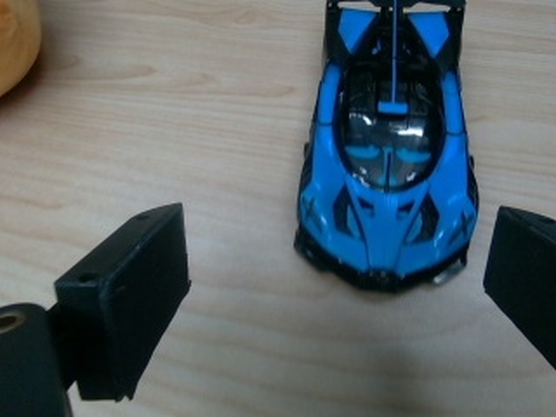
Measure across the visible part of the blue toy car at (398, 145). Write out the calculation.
True span ≈ 6.4 cm
Opposite edges: (306, 145), (466, 145)
Span in pixels = 466 - 306 = 160 px
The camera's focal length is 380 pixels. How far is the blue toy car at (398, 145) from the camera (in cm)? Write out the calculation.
Depth = focal length × true span / span in pixels = 380 × 6.4 / 160 = 15.2 cm
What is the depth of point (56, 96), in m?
0.210
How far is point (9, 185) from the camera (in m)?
0.180
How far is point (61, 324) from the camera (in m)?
0.063
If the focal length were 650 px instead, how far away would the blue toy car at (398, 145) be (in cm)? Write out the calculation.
Depth = focal length × true span / span in pixels = 650 × 6.4 / 160 = 26.0 cm
